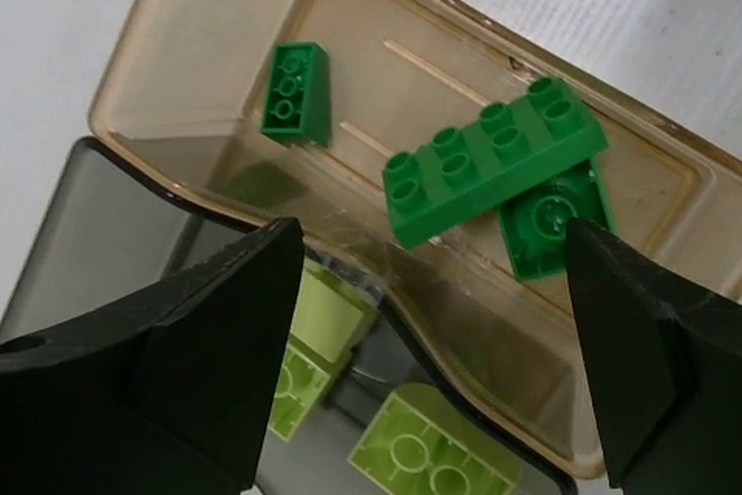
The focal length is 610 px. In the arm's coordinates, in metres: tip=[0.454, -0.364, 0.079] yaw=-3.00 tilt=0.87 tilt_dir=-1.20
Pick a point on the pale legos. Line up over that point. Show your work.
Pale legos: pixel (425, 466)
Spot straight below the gripper: (449, 220)
Error right in the picture ~ -0.014 m
Error up in the picture ~ -0.083 m
Picture right, in the arm's axes = (cos(yaw), sin(yaw)) = (cos(-3.00), sin(-3.00)) = (-0.990, -0.141)
Picture up, in the arm's axes = (-sin(yaw), cos(yaw)) = (0.141, -0.990)
Move = error right * picture right + error up * picture up = -0.014 * (-0.990, -0.141) + (-0.083) * (0.141, -0.990) = (0.002, 0.084) m
Target = tip + move = (0.454, -0.364) + (0.002, 0.084) = (0.456, -0.280) m
Distance to move = sqrt(0.002**2 + 0.084**2) = 0.084 m
Lined up before the move (within 0.02 m)? 0.084 >= 0.02, so no
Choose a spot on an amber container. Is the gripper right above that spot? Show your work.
Amber container: pixel (163, 64)
Spot straight below the gripper: (449, 220)
Error right in the picture ~ -0.081 m
Error up in the picture ~ 0.044 m
Picture right, in the arm's axes = (cos(yaw), sin(yaw)) = (cos(-3.00), sin(-3.00)) = (-0.990, -0.141)
Picture up, in the arm's axes = (-sin(yaw), cos(yaw)) = (0.141, -0.990)
Move = error right * picture right + error up * picture up = -0.081 * (-0.990, -0.141) + 0.044 * (0.141, -0.990) = (0.086, -0.032) m
Target = tip + move = (0.454, -0.364) + (0.086, -0.032) = (0.540, -0.396) m
Distance to move = sqrt(0.086**2 + (-0.032)**2) = 0.092 m
Lined up (within 0.02 m)? 0.092 >= 0.02, so no
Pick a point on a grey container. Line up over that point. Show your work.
Grey container: pixel (62, 234)
Spot straight below the gripper: (449, 220)
Error right in the picture ~ -0.111 m
Error up in the picture ~ -0.005 m
Picture right, in the arm's axes = (cos(yaw), sin(yaw)) = (cos(-3.00), sin(-3.00)) = (-0.990, -0.141)
Picture up, in the arm's axes = (-sin(yaw), cos(yaw)) = (0.141, -0.990)
Move = error right * picture right + error up * picture up = -0.111 * (-0.990, -0.141) + (-0.005) * (0.141, -0.990) = (0.109, 0.021) m
Target = tip + move = (0.454, -0.364) + (0.109, 0.021) = (0.563, -0.343) m
Distance to move = sqrt(0.109**2 + 0.021**2) = 0.111 m
Lined up before the move (within 0.02 m)? 0.111 >= 0.02, so no
